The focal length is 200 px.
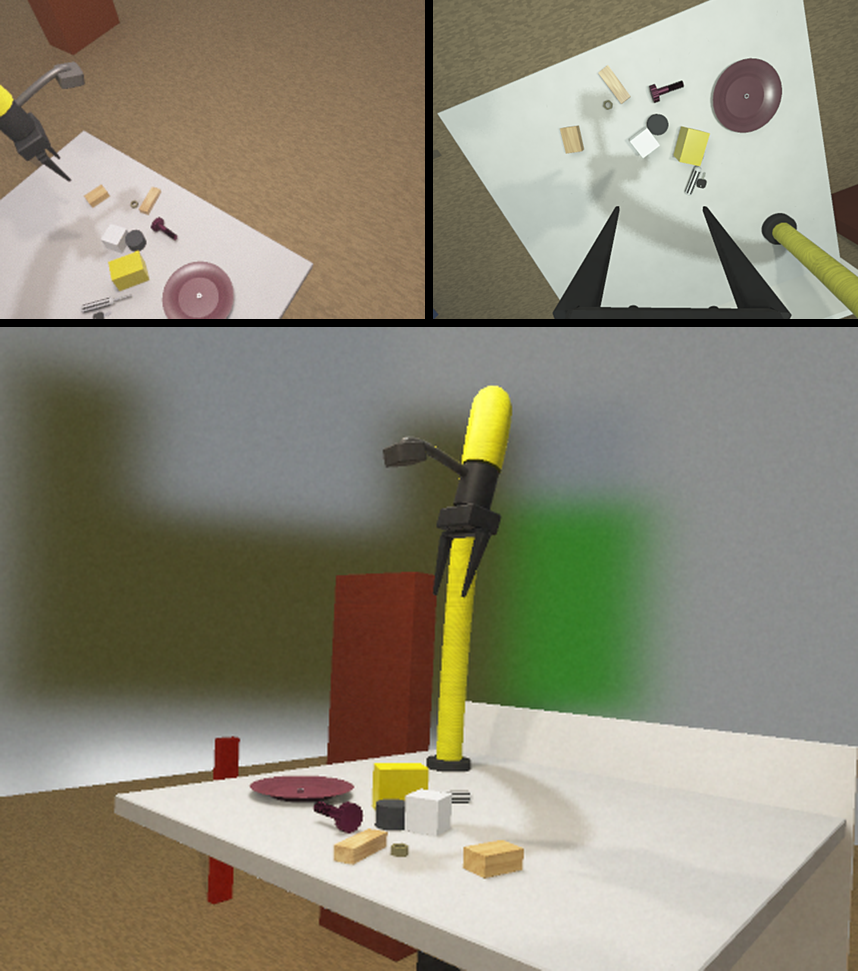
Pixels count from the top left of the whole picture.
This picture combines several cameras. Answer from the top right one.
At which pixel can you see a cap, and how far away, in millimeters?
(657,124), 433 millimeters

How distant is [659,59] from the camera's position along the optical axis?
43.1 cm

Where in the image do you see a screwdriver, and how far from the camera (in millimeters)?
(693, 179), 485 millimeters

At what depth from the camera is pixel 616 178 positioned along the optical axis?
0.49 metres

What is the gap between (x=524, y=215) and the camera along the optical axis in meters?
0.50

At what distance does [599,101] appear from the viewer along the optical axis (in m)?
0.44

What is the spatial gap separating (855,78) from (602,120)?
1.91m

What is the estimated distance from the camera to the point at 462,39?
1195mm

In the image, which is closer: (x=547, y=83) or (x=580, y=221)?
(x=547, y=83)

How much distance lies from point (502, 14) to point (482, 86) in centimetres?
44.7

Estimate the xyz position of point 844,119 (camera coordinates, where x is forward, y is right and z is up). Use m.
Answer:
(1.468, 1.484, 0.294)

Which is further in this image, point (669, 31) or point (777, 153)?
point (777, 153)

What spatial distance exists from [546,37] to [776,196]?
1457 millimetres

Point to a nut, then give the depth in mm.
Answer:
(604,105), 437 mm

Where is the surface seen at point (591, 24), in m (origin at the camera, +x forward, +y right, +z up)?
(1.218, -0.332, 0.830)

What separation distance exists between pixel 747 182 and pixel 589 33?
1.26m

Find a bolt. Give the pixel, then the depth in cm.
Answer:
(663, 90), 42.1 cm

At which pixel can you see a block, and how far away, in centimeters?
(690, 145), 41.4 centimeters

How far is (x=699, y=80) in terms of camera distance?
0.45 m

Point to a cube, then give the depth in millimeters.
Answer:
(644, 142), 425 millimeters

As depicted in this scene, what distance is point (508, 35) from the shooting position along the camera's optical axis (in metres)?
1.21

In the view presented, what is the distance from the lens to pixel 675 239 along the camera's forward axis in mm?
543

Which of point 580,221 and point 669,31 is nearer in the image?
point 669,31
